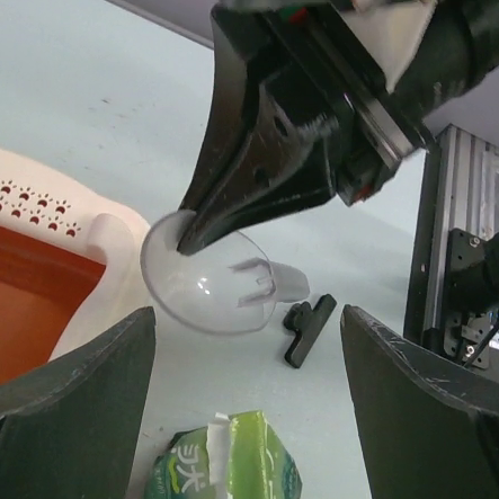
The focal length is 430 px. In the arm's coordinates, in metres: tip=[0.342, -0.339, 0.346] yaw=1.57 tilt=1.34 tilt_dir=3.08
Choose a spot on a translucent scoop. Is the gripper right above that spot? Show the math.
Translucent scoop: at (223, 290)
Where the gripper would land: (172, 417)
Gap right in the picture ≈ 0.004 m
Gap up in the picture ≈ 0.042 m
Picture right, in the arm's axes = (cos(yaw), sin(yaw)) = (cos(1.57), sin(1.57)) = (0.001, 1.000)
Picture up, in the arm's axes = (-sin(yaw), cos(yaw)) = (-1.000, 0.001)
Move = gap right · picture right + gap up · picture up = 0.004 · (0.001, 1.000) + 0.042 · (-1.000, 0.001) = (-0.042, 0.004) m
New position = tip + move = (0.342, -0.339) + (-0.042, 0.004) = (0.300, -0.335) m
Distance to move = √((-0.042)² + 0.004²) = 0.042 m
Lined up (within 0.02 m)? 0.042 ≥ 0.02, so no
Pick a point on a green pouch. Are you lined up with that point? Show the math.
Green pouch: at (225, 475)
Where the gripper would land: (172, 417)
Gap right in the picture ≈ 0.019 m
Gap up in the picture ≈ -0.053 m
Picture right, in the arm's axes = (cos(yaw), sin(yaw)) = (cos(1.57), sin(1.57)) = (0.001, 1.000)
Picture up, in the arm's axes = (-sin(yaw), cos(yaw)) = (-1.000, 0.001)
Move = gap right · picture right + gap up · picture up = 0.019 · (0.001, 1.000) + (-0.053) · (-1.000, 0.001) = (0.053, 0.019) m
New position = tip + move = (0.342, -0.339) + (0.053, 0.019) = (0.395, -0.320) m
Distance to move = √(0.053² + 0.019²) = 0.056 m
Lined up (within 0.02 m)? 0.056 ≥ 0.02, so no
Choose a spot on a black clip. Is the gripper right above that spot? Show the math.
Black clip: at (306, 321)
Where the gripper would land: (172, 417)
Gap right in the picture ≈ 0.148 m
Gap up in the picture ≈ 0.111 m
Picture right, in the arm's axes = (cos(yaw), sin(yaw)) = (cos(1.57), sin(1.57)) = (0.001, 1.000)
Picture up, in the arm's axes = (-sin(yaw), cos(yaw)) = (-1.000, 0.001)
Move = gap right · picture right + gap up · picture up = 0.148 · (0.001, 1.000) + 0.111 · (-1.000, 0.001) = (-0.111, 0.148) m
New position = tip + move = (0.342, -0.339) + (-0.111, 0.148) = (0.231, -0.191) m
Distance to move = √((-0.111)² + 0.148²) = 0.185 m
Lined up (within 0.02 m)? 0.185 ≥ 0.02, so no
